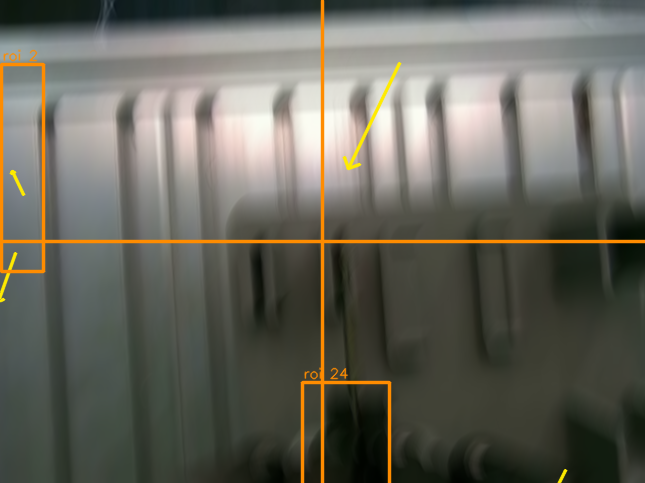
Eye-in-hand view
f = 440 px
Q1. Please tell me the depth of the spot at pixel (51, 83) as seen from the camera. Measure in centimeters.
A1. 22.4 cm

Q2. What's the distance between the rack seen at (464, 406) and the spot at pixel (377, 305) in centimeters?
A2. 6.6 cm

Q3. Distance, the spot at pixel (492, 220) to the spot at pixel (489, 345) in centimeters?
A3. 6.2 cm

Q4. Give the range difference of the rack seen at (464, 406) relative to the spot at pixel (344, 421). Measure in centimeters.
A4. 7.6 cm

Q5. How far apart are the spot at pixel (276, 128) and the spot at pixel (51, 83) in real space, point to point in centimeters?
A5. 11.6 cm

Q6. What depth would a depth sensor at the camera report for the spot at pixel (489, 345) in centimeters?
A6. 20.6 cm

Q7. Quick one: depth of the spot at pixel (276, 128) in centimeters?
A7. 22.8 cm

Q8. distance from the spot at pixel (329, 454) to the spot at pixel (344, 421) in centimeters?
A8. 3.2 cm

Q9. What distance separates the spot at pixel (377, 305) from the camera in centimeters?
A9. 21.4 cm

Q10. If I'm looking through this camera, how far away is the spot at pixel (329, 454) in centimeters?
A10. 10.8 cm

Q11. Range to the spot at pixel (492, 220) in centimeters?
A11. 21.9 cm

